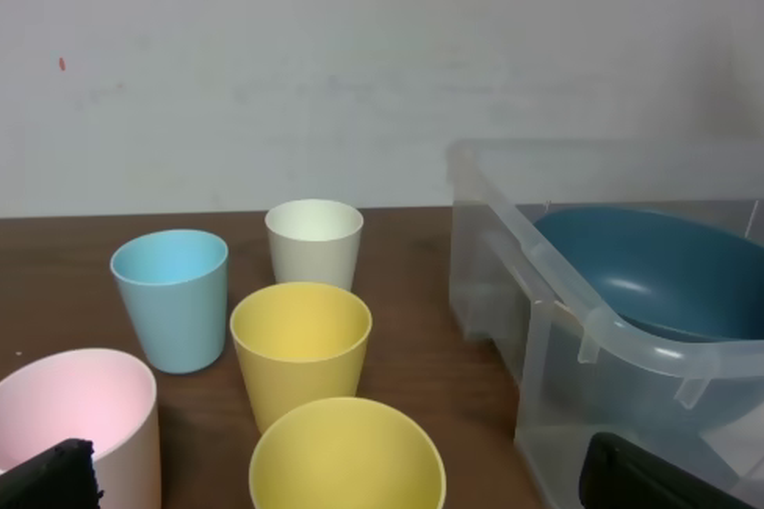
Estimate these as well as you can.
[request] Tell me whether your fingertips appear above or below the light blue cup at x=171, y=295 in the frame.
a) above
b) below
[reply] b
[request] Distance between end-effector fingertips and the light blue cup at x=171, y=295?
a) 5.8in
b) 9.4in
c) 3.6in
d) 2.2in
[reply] b
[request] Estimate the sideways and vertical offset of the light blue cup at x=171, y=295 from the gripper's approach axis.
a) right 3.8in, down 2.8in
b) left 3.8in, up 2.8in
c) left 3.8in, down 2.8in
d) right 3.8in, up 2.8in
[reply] c
